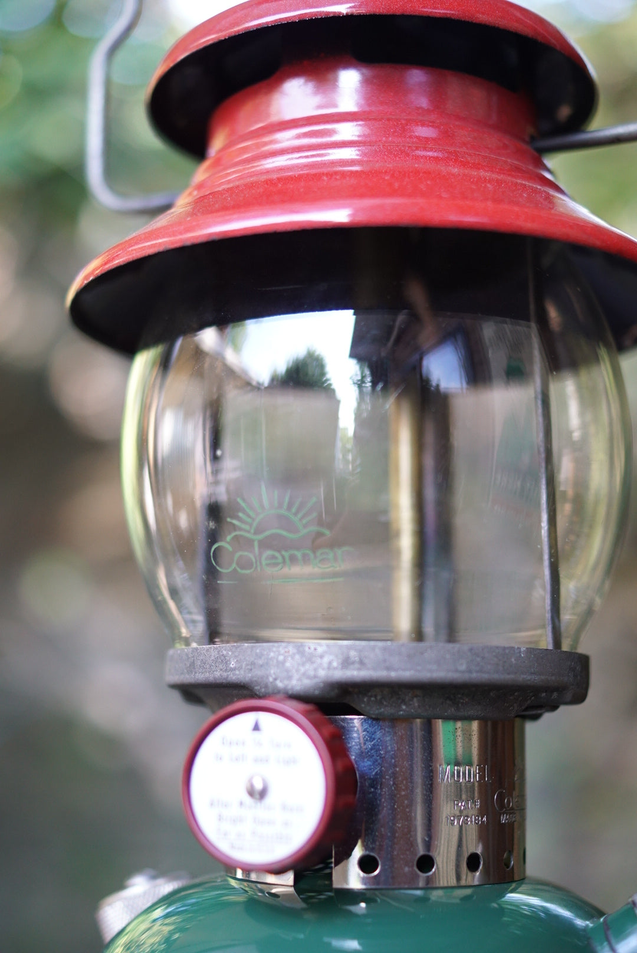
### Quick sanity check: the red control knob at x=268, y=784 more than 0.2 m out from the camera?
yes

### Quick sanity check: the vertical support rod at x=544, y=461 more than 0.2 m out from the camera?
yes

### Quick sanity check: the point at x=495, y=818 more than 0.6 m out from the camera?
no

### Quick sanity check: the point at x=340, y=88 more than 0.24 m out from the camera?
yes

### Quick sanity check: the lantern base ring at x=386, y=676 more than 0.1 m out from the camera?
yes

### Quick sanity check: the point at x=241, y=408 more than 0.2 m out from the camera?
yes

